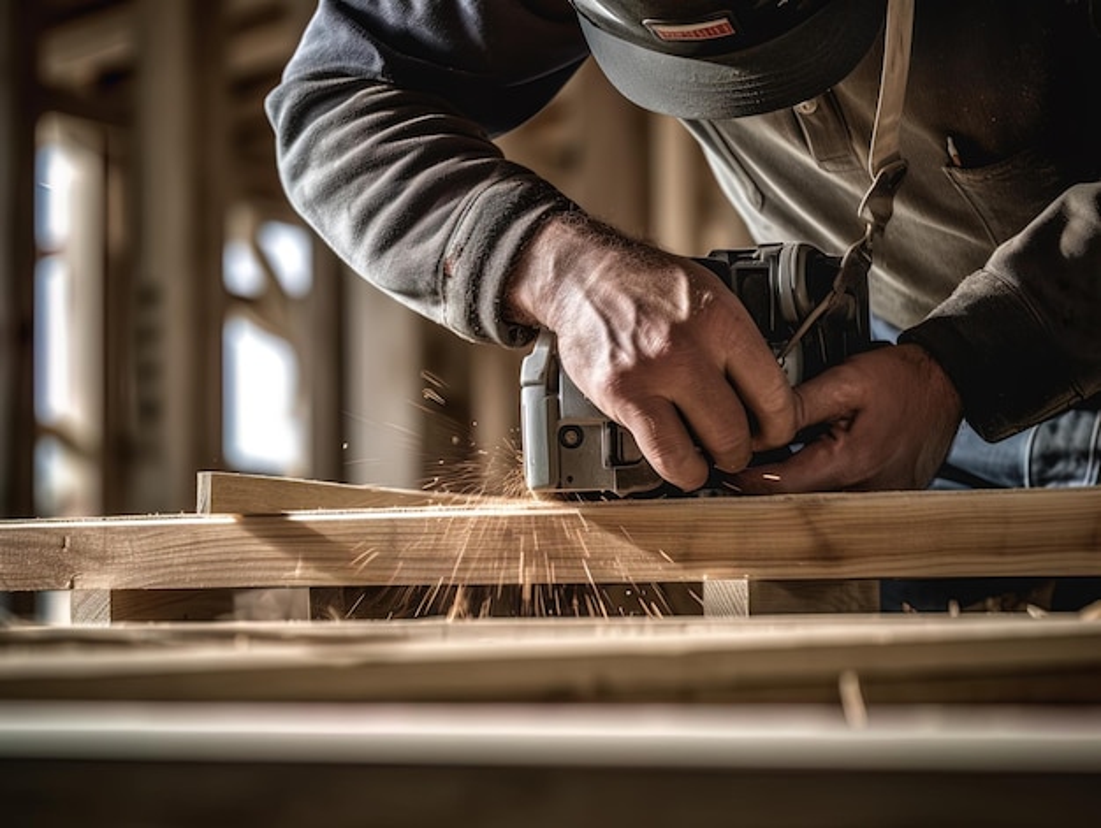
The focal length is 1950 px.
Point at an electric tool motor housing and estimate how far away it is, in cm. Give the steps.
Location: (612, 447)
Endpoints: (524, 464), (866, 282)
Size in the image = √((866 - 524)² + (464 - 282)²) = 387 px
Actual size ≈ 24.1 cm
Distance from the camera = focal length × actual size / size in the image = 1950 × 24.1 / 387 = 121.4 cm
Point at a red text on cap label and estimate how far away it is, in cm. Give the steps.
Location: (690, 30)
Endpoints: (646, 27), (734, 30)
Size in the image = √((734 - 646)² + (30 - 27)²) = 88 px
Actual size ≈ 5.5 cm
Distance from the camera = focal length × actual size / size in the image = 1950 × 5.5 / 88 = 121.9 cm
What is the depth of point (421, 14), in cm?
148.1
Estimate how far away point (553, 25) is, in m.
1.502
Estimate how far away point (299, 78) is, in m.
1.513
